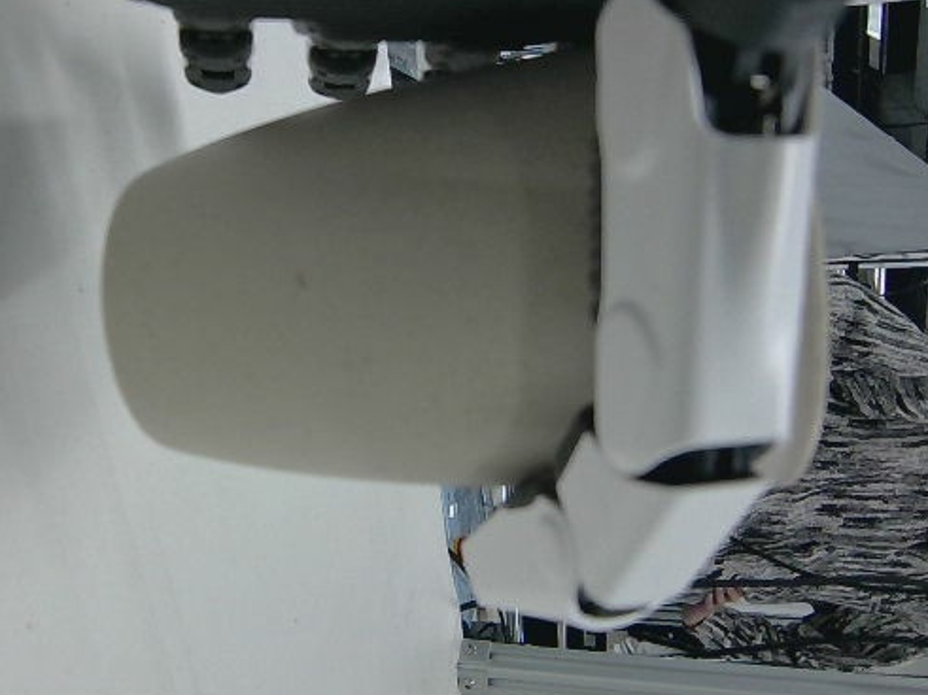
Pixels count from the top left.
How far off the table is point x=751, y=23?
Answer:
159 millimetres
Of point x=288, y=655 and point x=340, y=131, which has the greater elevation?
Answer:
point x=340, y=131
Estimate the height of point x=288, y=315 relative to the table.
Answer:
106 millimetres
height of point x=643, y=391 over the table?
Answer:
149 millimetres
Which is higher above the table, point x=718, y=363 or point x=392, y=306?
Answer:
point x=718, y=363
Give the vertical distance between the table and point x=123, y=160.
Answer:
0 millimetres
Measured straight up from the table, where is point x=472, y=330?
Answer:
131 millimetres
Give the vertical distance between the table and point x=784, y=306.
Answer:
161 millimetres
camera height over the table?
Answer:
148 millimetres
